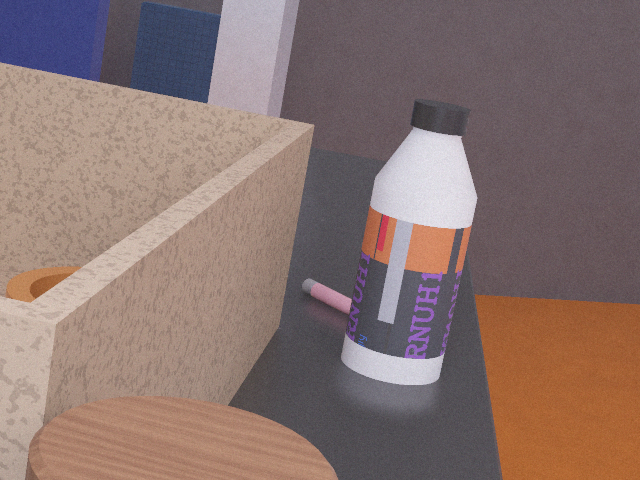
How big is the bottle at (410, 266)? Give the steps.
Real size ≈ 15.0 cm
Endpoints: (387, 381), (443, 102)
Size in the image = √((443 - 387)² + (381 - 102)²) = 285 px
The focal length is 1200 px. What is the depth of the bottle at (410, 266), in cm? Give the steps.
Depth = focal length × real size / size in the image = 1200 × 15.0 / 285 = 63.2 cm
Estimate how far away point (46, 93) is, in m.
0.678
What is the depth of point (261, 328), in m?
0.628
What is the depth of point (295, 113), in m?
3.063
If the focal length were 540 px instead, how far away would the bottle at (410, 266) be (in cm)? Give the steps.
Depth = focal length × real size / size in the image = 540 × 15.0 / 285 = 28.4 cm
